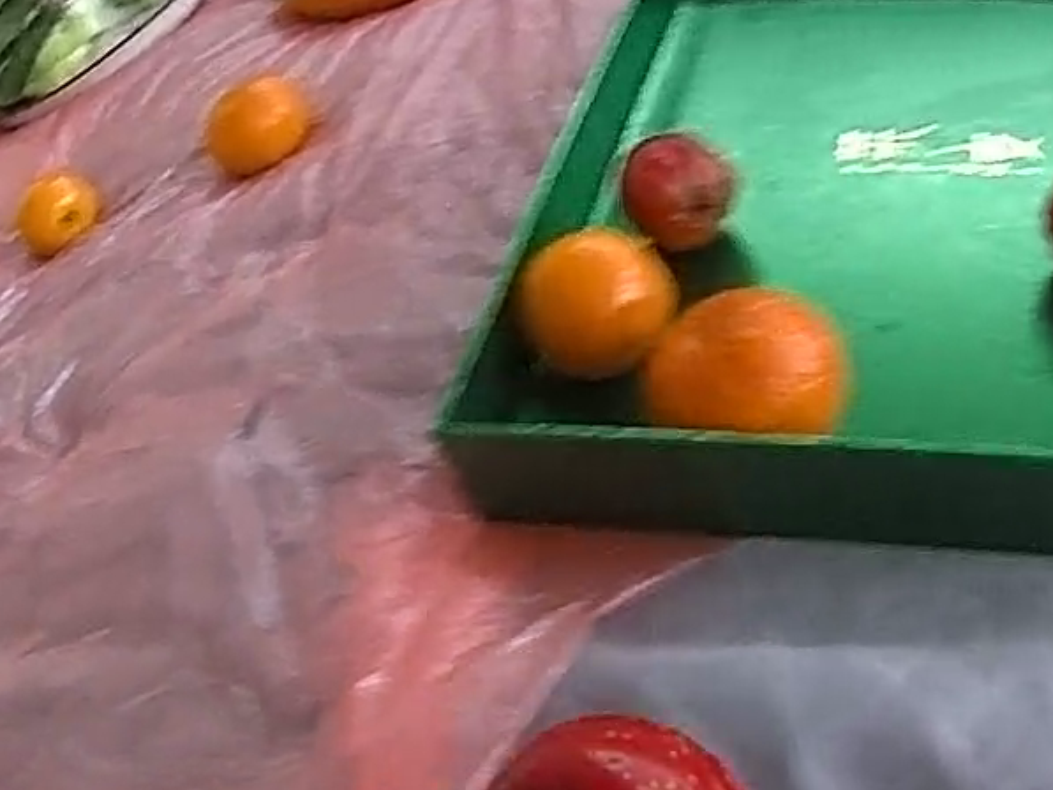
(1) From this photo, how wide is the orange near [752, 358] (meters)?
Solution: ~0.044 meters.
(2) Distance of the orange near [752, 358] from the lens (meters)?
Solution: ~0.228 meters.
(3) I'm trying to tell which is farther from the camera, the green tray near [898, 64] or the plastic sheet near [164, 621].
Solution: The green tray.
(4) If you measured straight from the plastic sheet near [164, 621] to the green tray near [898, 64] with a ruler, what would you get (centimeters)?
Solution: ~29.5 centimeters.
